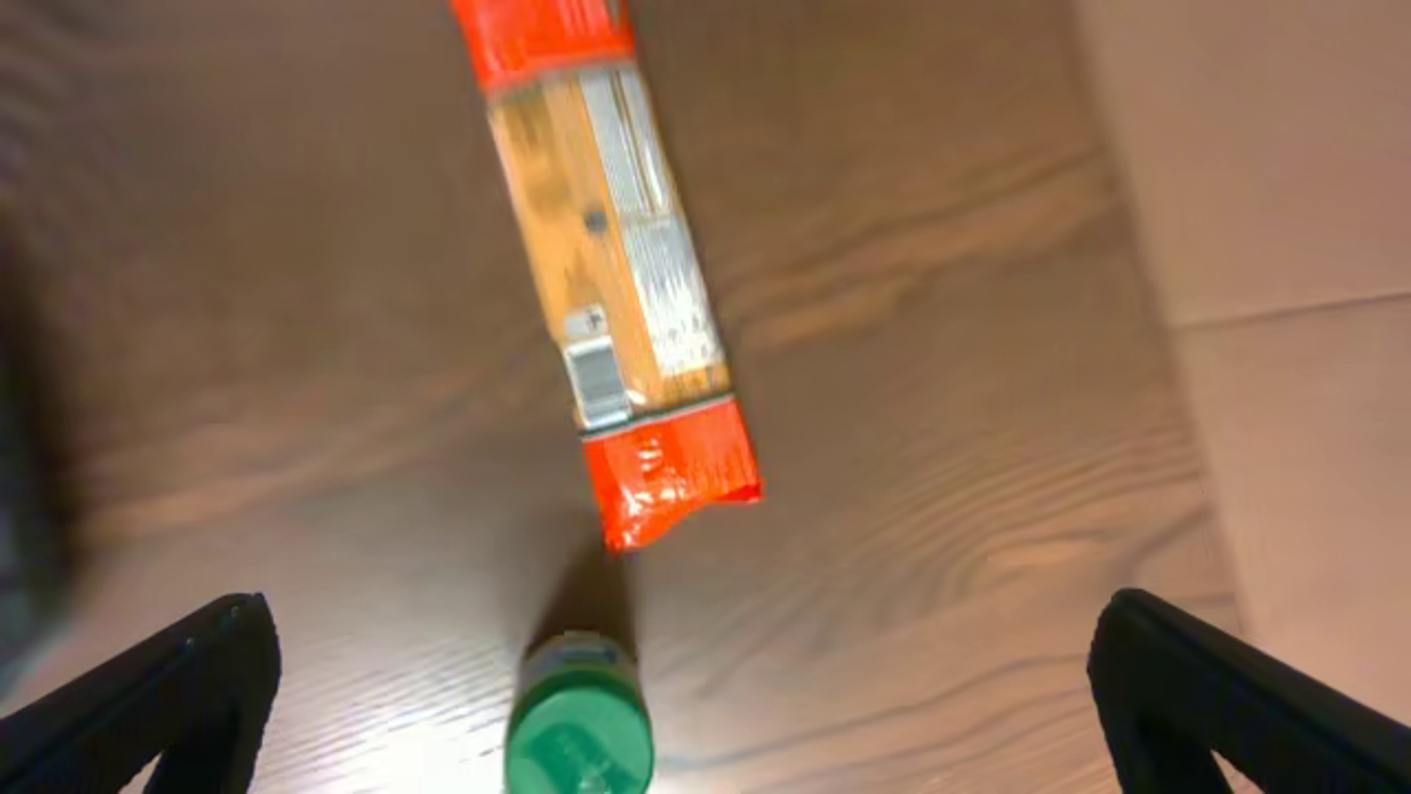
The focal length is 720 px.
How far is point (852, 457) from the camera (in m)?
0.421
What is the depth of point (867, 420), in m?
0.423
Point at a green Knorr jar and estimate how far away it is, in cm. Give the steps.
Pixel: (580, 750)
Edge pixels: (514, 712), (644, 712)
Size in the image = 644 − 514 = 130 px
True size ≈ 5.7 cm
Distance from the camera = focal length × true size / size in the image = 720 × 5.7 / 130 = 31.6 cm
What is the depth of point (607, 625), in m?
0.396
